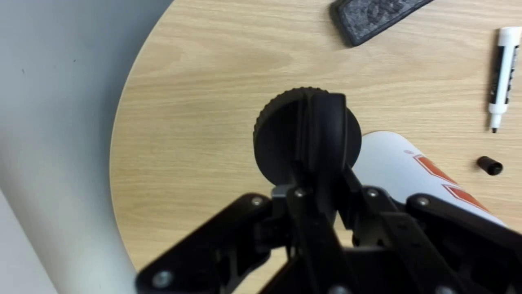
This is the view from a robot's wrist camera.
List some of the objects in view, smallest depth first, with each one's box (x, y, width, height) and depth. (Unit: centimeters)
1. white bottle: [353, 131, 152, 94], 30.3 cm
2. whiteboard marker: [489, 27, 33, 106], 32.1 cm
3. black marker cap: [477, 156, 26, 20], 36.0 cm

